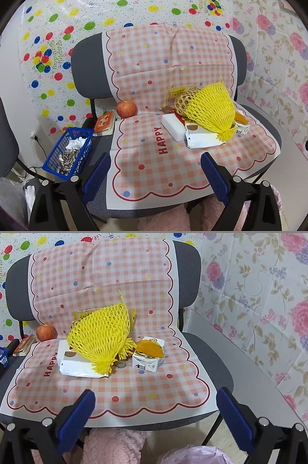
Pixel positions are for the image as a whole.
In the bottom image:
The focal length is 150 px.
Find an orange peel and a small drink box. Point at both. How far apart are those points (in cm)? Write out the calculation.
Orange peel: pixel (149, 349), depth ~ 40.9 cm
Small drink box: pixel (148, 362), depth ~ 37.4 cm
Offset in the image plane ~ 3.0 cm
Depth offset = 40.9 - 37.4 = 3.5 cm
Straight-line distance = sqrt(offset in the image plane**2 + depth offset**2) = sqrt(3.0**2 + 3.5**2) = 4.6 cm
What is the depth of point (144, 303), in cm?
53.0
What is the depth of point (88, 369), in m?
0.334
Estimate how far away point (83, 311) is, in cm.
48.9
